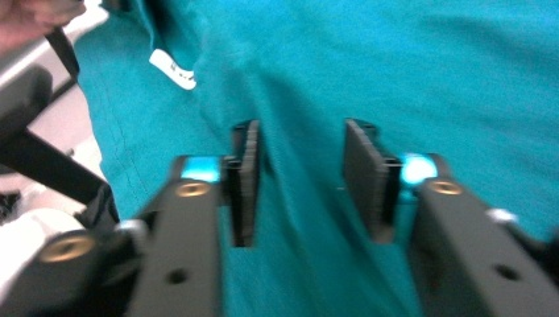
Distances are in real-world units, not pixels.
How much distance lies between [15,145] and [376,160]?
472 mm

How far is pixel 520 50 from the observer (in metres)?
0.11

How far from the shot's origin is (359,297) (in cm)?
10.8

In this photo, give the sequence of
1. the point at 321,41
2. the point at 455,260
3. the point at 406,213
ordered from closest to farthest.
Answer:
the point at 455,260, the point at 406,213, the point at 321,41

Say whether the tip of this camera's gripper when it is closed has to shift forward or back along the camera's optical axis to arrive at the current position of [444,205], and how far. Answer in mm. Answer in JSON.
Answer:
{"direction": "back", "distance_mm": 46}

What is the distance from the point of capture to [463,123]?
0.11m

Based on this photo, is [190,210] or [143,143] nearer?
[190,210]

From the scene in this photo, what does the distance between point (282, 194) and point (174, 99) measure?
0.11 m

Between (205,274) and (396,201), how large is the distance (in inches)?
2.24

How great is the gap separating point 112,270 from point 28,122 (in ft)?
1.35

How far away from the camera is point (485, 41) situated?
0.12 m

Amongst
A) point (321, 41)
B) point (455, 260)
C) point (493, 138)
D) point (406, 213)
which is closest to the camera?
point (455, 260)

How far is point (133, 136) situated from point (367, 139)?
149 mm

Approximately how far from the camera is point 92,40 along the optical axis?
25.1 cm

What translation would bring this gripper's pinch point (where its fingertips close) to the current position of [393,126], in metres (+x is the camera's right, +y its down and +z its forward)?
(0.039, -0.020, 0.008)

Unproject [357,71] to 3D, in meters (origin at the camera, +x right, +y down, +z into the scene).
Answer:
(0.038, -0.041, 0.136)

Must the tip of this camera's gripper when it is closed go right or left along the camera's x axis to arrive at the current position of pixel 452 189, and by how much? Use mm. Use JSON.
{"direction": "right", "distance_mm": 35}

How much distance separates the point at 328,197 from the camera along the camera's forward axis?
12.0 centimetres

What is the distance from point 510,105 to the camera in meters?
0.11

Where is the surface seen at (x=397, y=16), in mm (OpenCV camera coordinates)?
(59, -70, 141)

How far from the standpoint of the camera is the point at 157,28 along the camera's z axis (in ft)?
0.67

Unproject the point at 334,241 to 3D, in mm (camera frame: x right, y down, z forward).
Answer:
(22, 33, 113)

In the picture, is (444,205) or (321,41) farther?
(321,41)

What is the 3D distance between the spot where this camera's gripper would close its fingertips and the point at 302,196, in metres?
0.01

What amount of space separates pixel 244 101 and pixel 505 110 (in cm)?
10.8

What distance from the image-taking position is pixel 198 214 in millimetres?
64

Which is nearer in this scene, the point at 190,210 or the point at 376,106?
the point at 190,210
